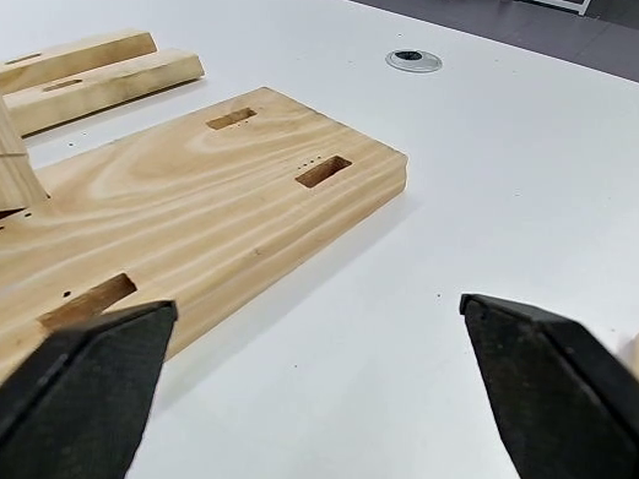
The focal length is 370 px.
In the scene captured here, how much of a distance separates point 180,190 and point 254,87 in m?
0.177

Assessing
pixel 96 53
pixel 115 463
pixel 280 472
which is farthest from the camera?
pixel 96 53

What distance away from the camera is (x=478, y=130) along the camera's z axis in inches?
11.50

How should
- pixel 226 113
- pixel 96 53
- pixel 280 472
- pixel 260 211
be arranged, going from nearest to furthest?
pixel 280 472
pixel 260 211
pixel 226 113
pixel 96 53

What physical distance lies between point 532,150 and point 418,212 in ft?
0.385

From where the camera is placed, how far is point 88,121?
0.994 ft

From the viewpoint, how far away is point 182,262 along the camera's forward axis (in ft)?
0.547

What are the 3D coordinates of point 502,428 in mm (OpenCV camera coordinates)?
(40, 41, 78)

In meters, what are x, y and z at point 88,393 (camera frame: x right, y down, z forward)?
(-0.040, 0.027, 0.064)

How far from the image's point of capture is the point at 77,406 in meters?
0.062

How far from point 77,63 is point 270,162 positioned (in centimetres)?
25.0

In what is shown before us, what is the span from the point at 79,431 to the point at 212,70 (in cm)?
36.2

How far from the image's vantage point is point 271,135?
242 millimetres

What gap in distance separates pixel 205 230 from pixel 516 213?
18.2 centimetres

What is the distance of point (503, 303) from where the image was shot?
0.085 m

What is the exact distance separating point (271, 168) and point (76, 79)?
0.209 metres

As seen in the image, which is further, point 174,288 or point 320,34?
point 320,34

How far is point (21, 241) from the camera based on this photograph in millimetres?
175

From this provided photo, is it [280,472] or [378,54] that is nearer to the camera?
[280,472]

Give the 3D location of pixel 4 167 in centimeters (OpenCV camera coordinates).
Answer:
(-14.7, -3.4, 18.0)

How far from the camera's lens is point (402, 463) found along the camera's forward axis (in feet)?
0.434

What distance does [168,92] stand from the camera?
334mm

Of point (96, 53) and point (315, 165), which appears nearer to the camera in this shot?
point (315, 165)
